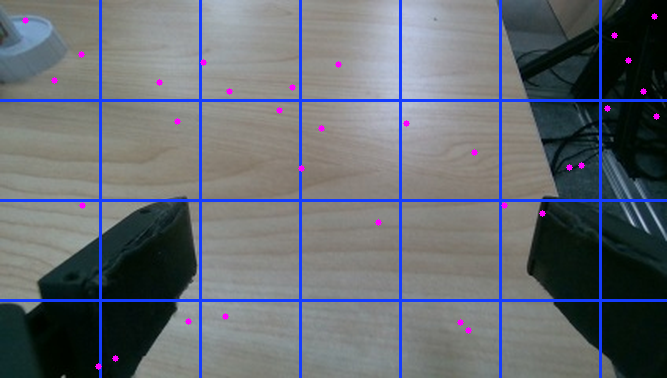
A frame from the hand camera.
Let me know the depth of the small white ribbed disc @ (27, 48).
roughly 8.5 in

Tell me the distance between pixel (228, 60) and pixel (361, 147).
roughly 4.7 in

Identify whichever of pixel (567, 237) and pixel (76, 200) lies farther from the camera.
pixel (76, 200)

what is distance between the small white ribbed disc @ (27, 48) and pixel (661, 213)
roughly 53.4 in

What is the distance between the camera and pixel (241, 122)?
roughly 7.7 in

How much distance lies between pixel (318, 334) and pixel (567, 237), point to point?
roughly 3.4 in

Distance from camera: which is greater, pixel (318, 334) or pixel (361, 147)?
pixel (361, 147)

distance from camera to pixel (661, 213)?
roughly 37.8 in

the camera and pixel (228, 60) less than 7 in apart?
no

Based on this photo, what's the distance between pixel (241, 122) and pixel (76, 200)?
roughly 3.5 in

